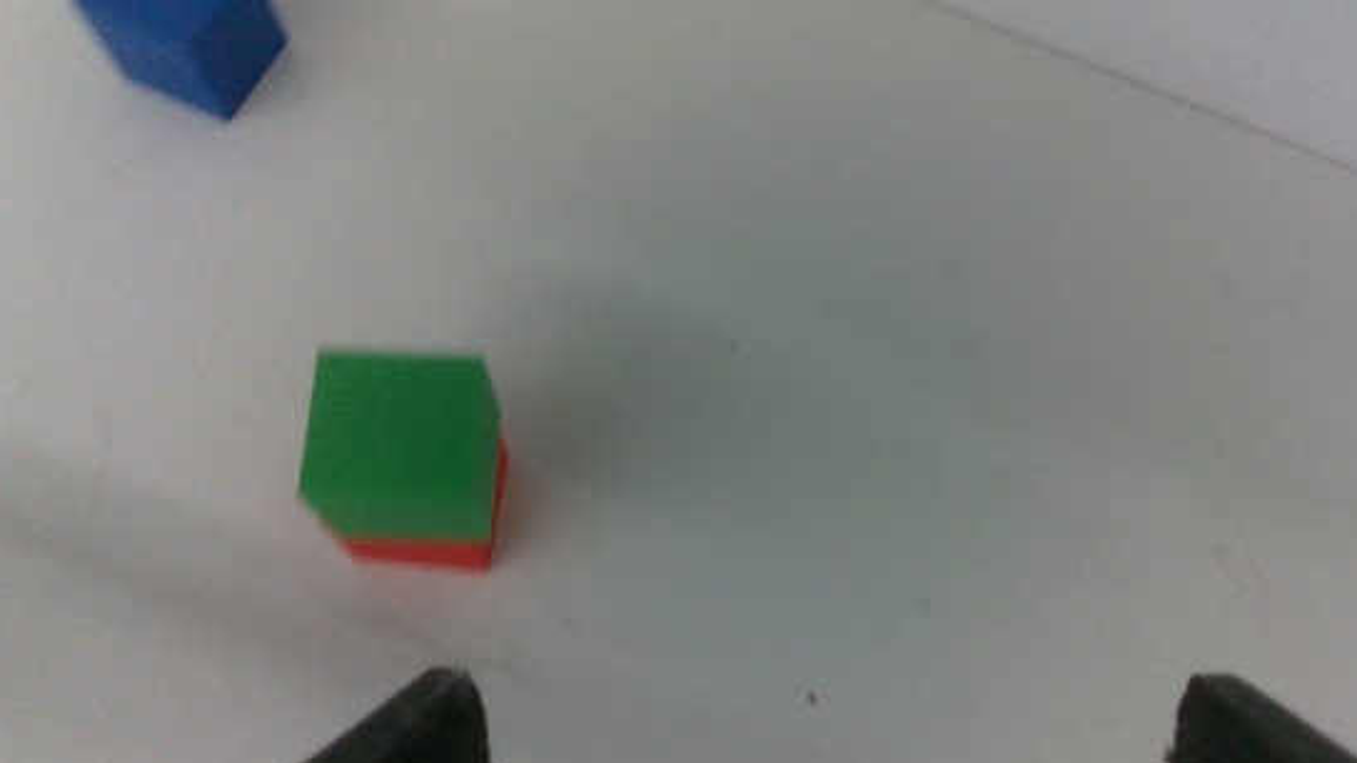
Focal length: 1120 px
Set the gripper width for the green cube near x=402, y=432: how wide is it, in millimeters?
around 59 mm
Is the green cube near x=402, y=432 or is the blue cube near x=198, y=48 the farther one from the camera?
the blue cube
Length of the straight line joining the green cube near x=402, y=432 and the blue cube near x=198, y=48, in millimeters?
around 221 mm
